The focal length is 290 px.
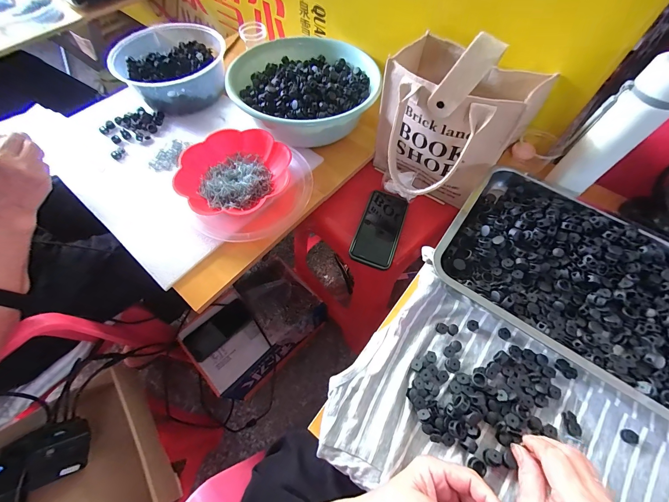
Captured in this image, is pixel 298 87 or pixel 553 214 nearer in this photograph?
pixel 553 214

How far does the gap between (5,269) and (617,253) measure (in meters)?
0.85

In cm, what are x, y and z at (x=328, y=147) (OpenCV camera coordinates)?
(-1.4, -22.2, 62.4)

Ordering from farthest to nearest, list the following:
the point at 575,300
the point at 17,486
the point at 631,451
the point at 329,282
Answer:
the point at 329,282
the point at 17,486
the point at 575,300
the point at 631,451

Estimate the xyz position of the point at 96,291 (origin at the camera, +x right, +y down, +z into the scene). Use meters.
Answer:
(-0.425, 0.072, 0.519)

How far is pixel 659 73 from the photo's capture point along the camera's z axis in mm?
335

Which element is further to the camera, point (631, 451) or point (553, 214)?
point (553, 214)

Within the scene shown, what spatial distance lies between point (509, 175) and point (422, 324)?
301 millimetres

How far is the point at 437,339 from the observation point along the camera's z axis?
0.38m

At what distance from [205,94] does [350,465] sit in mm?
723

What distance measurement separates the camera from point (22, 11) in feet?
2.75

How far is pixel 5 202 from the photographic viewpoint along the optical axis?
1.302 feet

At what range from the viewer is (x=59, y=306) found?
47.0cm

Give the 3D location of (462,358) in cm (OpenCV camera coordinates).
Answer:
(16.4, 13.7, 37.1)

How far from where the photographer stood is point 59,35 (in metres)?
1.00

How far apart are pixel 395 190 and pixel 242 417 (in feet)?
2.39

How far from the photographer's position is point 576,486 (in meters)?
0.24

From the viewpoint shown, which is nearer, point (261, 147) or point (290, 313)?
point (261, 147)

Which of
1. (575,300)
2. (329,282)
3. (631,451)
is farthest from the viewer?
(329,282)

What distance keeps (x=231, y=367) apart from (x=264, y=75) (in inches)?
25.87

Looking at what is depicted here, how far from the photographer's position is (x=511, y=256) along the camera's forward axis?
41.1 centimetres

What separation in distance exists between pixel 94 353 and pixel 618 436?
2.688 ft

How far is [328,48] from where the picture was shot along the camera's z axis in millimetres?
647
